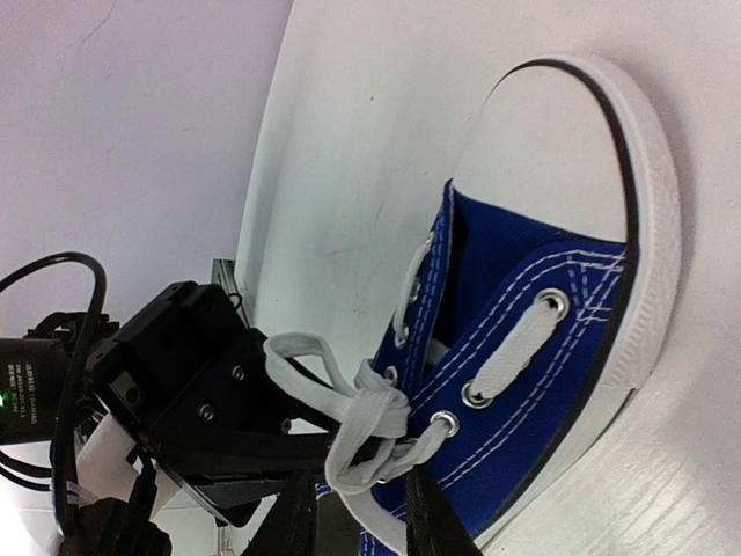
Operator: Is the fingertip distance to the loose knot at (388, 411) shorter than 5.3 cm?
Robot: yes
